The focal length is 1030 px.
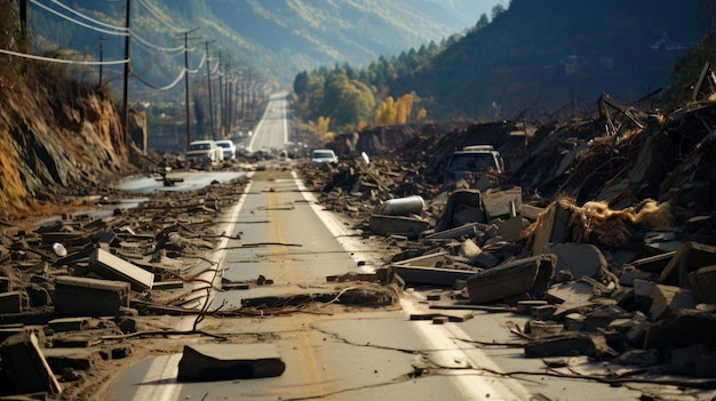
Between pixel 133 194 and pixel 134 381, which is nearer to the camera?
pixel 134 381

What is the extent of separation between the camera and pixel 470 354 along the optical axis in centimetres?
953

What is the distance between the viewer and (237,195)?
37.2 meters

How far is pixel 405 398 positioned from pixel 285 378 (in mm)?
1200

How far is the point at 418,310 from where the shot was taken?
12.0 m

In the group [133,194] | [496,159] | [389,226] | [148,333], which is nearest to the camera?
[148,333]

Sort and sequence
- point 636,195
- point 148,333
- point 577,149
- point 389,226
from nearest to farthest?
point 148,333, point 636,195, point 389,226, point 577,149

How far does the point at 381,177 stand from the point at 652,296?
30764 mm

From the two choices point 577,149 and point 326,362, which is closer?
point 326,362

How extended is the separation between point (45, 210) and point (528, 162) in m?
14.6

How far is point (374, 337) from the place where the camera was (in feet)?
34.4

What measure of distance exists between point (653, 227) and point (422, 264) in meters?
3.24

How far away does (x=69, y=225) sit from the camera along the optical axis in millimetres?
22906

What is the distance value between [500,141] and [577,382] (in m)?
41.6

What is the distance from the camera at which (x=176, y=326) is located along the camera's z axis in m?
11.3

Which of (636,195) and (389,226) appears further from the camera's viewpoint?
(389,226)

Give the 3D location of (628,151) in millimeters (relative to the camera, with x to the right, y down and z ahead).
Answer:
(4800, -873, 18344)

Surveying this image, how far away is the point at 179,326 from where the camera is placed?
11.3 metres

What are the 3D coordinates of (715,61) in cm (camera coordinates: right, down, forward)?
(1359, -531, 3931)

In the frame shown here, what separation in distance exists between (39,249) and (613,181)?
10021 millimetres

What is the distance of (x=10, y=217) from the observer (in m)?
27.8

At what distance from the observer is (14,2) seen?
44.3 metres

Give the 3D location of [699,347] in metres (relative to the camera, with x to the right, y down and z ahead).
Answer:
(2.82, 1.22, 8.55)
